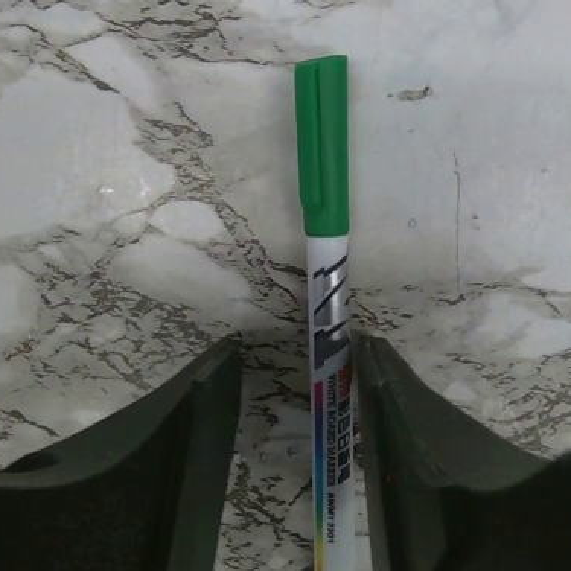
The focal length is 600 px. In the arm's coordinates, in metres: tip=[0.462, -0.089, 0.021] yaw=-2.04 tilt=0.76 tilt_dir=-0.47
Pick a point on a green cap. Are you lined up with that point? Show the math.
Green cap: at (318, 78)
Going straight down, the gripper lands at: (298, 347)
Gap right in the picture ≈ 0.006 m
Gap up in the picture ≈ 0.063 m
Picture right, in the arm's axes = (cos(yaw), sin(yaw)) = (cos(-2.04), sin(-2.04)) = (-0.452, -0.892)
Picture up, in the arm's axes = (-sin(yaw), cos(yaw)) = (0.892, -0.452)
Move = gap right × picture right + gap up × picture up = 0.006 × (-0.452, -0.892) + 0.063 × (0.892, -0.452) = (0.053, -0.034) m
New position = tip + move = (0.462, -0.089) + (0.053, -0.034) = (0.515, -0.123) m
Length of the move = √(0.053² + (-0.034)²) = 0.063 m
Lined up (within 0.02 m)? 0.063 ≥ 0.02, so no
